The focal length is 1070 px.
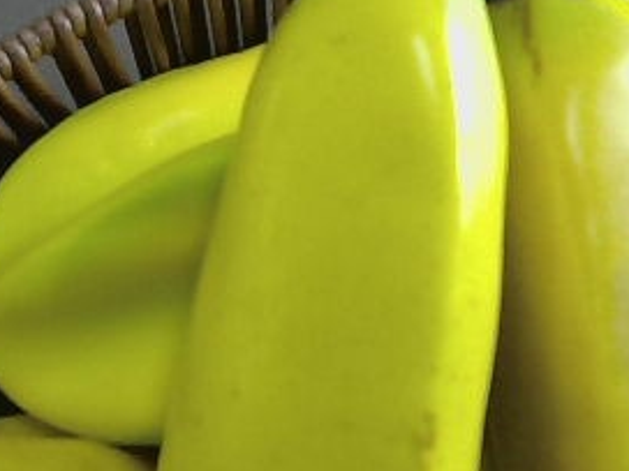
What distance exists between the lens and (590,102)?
157 millimetres

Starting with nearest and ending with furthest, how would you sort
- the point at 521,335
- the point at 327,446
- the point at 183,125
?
the point at 327,446, the point at 521,335, the point at 183,125

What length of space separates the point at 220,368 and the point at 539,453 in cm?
4.7

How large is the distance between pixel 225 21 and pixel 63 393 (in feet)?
0.261

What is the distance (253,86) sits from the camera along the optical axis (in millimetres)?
148

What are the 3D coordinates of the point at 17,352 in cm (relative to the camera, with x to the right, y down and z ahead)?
(-4.8, 1.9, 16.9)

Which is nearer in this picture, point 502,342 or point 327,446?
point 327,446

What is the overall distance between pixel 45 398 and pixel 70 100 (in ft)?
0.208

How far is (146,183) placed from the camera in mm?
165

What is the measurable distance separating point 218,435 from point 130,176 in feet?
0.167

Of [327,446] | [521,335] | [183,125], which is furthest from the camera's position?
[183,125]

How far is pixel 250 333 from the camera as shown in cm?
13.6

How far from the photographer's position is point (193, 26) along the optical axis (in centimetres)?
20.3

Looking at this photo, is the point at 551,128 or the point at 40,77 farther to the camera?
the point at 40,77

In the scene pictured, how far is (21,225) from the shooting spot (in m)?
0.173

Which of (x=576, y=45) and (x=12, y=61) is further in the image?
(x=12, y=61)

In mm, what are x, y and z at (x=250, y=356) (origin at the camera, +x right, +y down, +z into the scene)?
(-8, 15, 136)

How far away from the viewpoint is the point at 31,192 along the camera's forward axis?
175 millimetres

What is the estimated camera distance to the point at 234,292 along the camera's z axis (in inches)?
5.48

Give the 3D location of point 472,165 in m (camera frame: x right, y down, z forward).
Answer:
(0.020, -0.009, 0.139)

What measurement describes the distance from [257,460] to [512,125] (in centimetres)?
6.1

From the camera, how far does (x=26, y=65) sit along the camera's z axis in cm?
18.9

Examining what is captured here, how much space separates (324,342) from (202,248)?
0.040 meters
